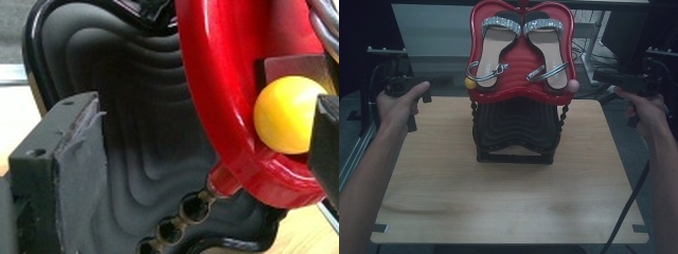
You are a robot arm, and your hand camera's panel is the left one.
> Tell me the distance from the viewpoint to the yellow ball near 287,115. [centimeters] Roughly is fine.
14
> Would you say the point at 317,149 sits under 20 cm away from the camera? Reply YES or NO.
YES.
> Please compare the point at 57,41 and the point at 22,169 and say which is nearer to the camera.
point at 22,169
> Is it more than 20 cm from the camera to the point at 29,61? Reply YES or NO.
YES.
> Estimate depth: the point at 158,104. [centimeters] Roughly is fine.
39
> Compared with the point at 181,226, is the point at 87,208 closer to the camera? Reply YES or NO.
YES.
